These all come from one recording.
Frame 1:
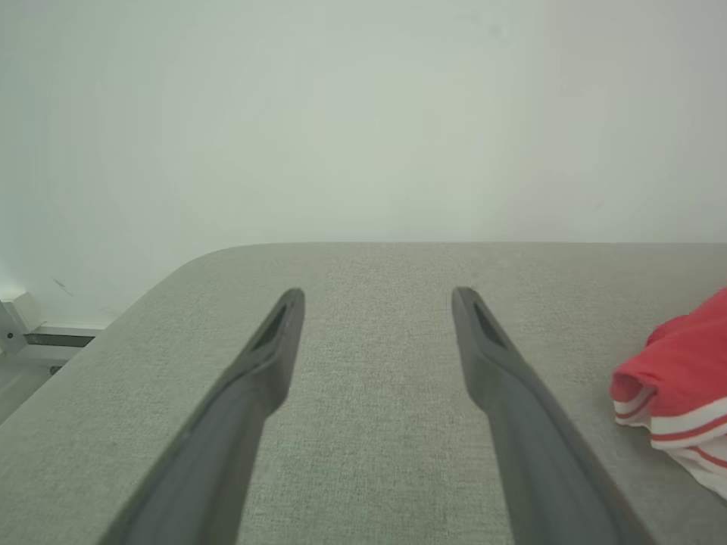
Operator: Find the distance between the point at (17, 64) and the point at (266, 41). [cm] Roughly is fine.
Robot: About 44 cm.
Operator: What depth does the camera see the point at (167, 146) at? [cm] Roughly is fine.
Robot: About 64 cm.
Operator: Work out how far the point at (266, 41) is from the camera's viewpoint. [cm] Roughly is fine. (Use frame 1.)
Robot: About 55 cm.
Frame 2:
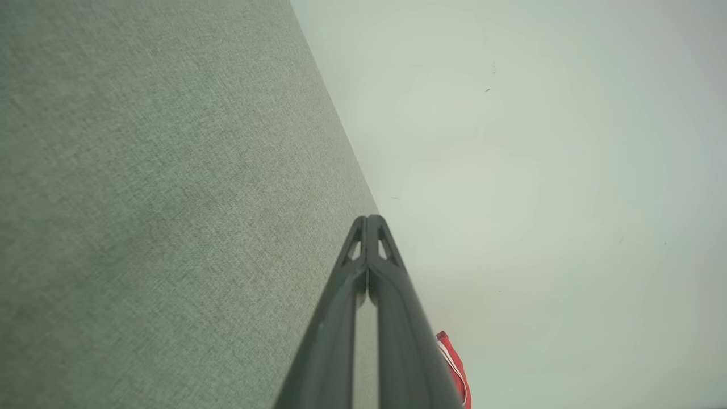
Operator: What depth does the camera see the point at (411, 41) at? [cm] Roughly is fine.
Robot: About 42 cm.
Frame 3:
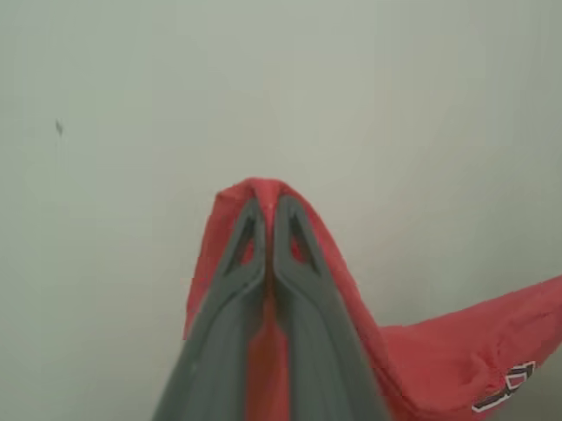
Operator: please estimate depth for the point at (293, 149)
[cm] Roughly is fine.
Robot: About 40 cm.
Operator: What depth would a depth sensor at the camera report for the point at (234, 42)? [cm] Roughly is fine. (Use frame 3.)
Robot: About 34 cm.
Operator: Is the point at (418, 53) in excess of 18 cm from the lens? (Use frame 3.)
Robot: Yes.
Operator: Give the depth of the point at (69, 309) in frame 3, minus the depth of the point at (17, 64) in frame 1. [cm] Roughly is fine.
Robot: -28 cm.
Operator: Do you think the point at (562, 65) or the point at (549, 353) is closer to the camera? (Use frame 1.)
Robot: The point at (549, 353).
